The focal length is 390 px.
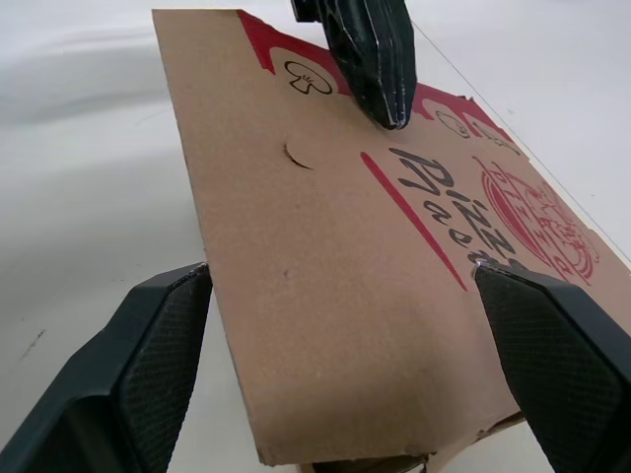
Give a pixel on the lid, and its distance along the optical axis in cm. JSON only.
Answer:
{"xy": [335, 256], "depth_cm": 10.1}

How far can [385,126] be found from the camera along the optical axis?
155 millimetres

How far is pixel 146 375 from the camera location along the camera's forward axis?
0.064 metres

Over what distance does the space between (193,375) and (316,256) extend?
40 millimetres

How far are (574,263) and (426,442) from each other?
138mm

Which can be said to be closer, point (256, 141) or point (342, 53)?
point (256, 141)

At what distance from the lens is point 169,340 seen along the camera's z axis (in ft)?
0.238

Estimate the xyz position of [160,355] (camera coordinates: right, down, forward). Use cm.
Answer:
(-2.8, 2.1, 6.9)

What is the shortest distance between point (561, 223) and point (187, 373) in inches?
7.86

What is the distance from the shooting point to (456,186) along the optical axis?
164 mm

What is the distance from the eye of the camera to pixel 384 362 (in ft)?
0.285

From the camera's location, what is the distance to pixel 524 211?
185 millimetres

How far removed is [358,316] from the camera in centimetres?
9.2

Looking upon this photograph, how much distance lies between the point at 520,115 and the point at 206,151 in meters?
0.331

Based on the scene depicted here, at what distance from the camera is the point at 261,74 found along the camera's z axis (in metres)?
0.145

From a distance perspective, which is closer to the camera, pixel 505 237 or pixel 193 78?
pixel 193 78

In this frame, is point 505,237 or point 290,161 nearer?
point 290,161

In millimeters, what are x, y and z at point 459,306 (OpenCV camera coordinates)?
(41, 20, 111)
